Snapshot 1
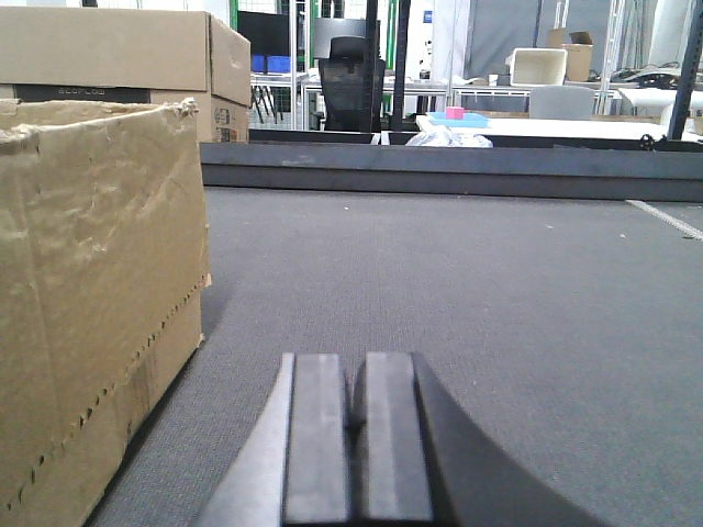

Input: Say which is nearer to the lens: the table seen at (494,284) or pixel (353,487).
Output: Pixel (353,487).
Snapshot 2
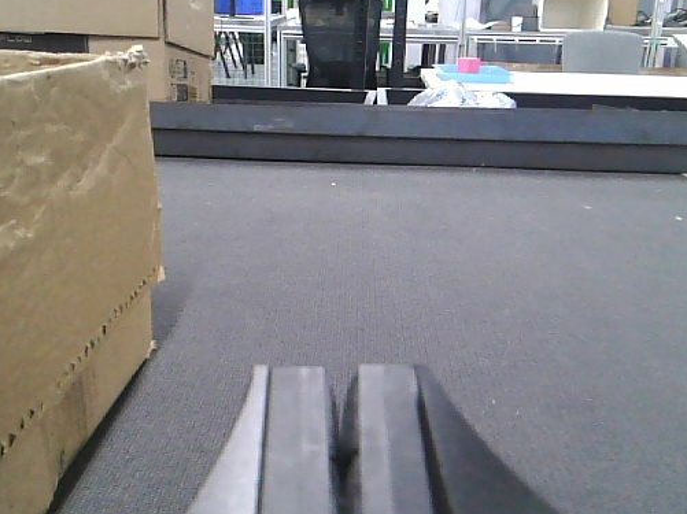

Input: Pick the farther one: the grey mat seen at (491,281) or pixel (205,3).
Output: Pixel (205,3).
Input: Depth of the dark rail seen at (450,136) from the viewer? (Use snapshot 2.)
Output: Roughly 110.8 cm.
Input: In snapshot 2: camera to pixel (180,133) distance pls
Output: Roughly 119.1 cm.
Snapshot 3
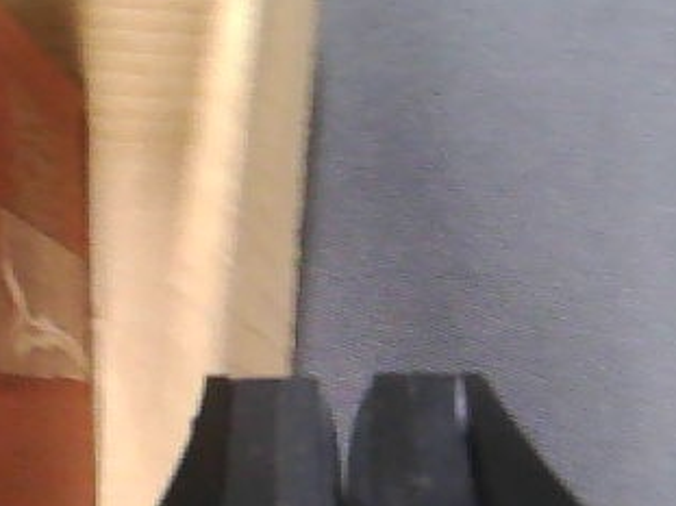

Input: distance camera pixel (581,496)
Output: Roughly 35.0 cm.
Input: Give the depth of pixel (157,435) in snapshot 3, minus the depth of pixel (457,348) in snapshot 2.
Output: -14.1 cm.
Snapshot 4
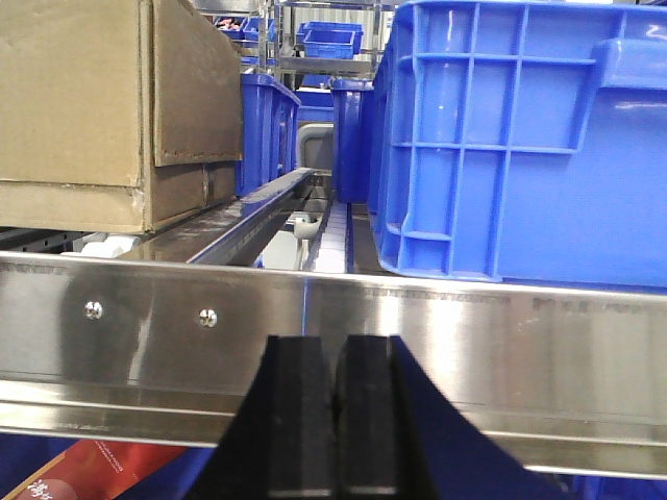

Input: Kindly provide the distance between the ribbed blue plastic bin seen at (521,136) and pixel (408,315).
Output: Roughly 11.9 cm.
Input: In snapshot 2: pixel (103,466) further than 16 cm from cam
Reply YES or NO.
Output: YES.
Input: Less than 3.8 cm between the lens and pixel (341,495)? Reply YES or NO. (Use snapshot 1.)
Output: NO.
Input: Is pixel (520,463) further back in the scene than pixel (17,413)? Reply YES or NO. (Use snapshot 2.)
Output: YES.
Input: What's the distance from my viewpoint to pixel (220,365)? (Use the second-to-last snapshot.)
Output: Roughly 20.4 cm.
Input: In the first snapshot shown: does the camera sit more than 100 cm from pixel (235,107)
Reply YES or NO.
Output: YES.
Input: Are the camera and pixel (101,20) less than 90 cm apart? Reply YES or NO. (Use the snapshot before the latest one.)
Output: YES.
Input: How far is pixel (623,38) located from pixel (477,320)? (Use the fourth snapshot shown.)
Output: Roughly 16.4 cm.
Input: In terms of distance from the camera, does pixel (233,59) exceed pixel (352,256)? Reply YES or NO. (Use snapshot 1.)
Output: YES.
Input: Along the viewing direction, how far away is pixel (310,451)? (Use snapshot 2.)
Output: Roughly 9.0 cm.
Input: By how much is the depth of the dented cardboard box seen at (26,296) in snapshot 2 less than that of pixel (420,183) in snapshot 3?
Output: 8.4 cm.
